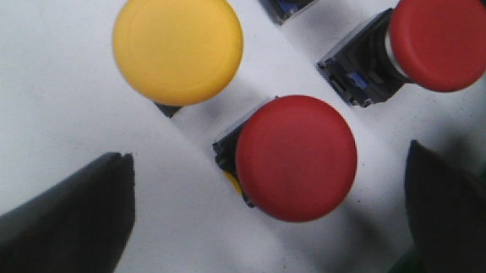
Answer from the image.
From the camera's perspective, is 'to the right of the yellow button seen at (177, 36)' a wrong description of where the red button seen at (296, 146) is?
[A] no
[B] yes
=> A
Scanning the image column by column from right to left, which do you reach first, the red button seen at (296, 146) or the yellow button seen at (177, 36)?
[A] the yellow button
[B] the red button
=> B
